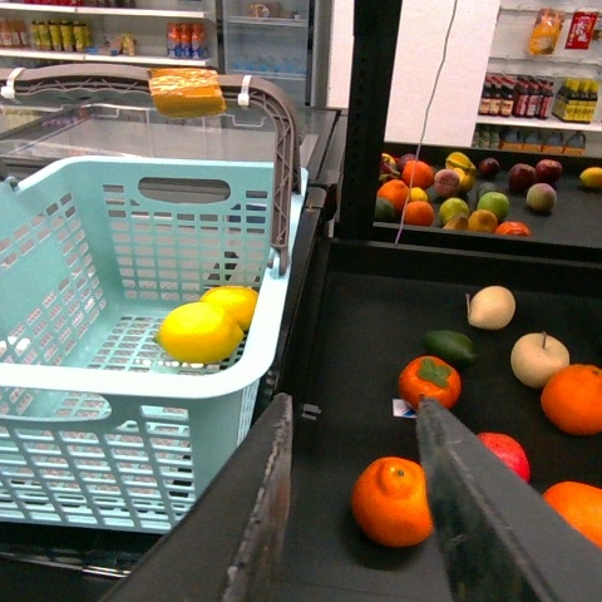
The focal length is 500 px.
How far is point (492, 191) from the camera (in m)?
1.42
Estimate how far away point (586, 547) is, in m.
0.06
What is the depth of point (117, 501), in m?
0.34
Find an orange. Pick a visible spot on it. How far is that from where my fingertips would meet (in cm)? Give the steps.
Where the fingertips would meet: at (352, 412), depth ≈ 10.2 cm
Orange: at (393, 502), depth ≈ 50.8 cm
Forward = object depth - fingertip depth = 50.8 - 10.2 = 40.6 cm
Right of the fingertips ≈ 7.7 cm
Down from the fingertips ≈ 17.8 cm
Total distance = √(forward² + right² + down²) = √(40.6² + 7.7² + 17.8²) = 45.0 cm
